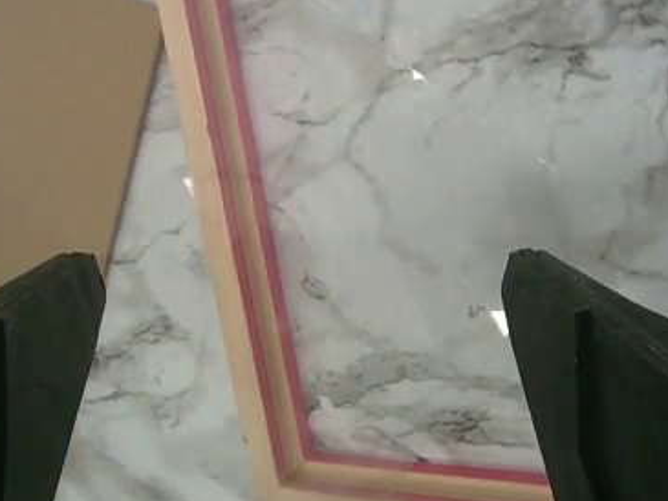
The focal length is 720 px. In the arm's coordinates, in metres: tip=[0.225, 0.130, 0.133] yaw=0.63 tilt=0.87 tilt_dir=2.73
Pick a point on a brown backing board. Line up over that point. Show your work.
Brown backing board: at (66, 48)
Spot straight below the gripper: (493, 186)
Gap right in the picture ≈ -0.208 m
Gap up in the picture ≈ 0.053 m
Picture right, in the arm's axes = (cos(yaw), sin(yaw)) = (cos(0.63), sin(0.63)) = (0.808, 0.589)
Picture up, in the arm's axes = (-sin(yaw), cos(yaw)) = (-0.589, 0.808)
Move = gap right × picture right + gap up × picture up = -0.208 × (0.808, 0.589) + 0.053 × (-0.589, 0.808) = (-0.199, -0.080) m
Goal = tip + move = (0.225, 0.130) + (-0.199, -0.080) = (0.026, 0.050) m
Distance to move = √((-0.199)² + (-0.080)²) = 0.214 m
Lined up to begin with (within 0.02 m)? 0.214 ≥ 0.02, so no
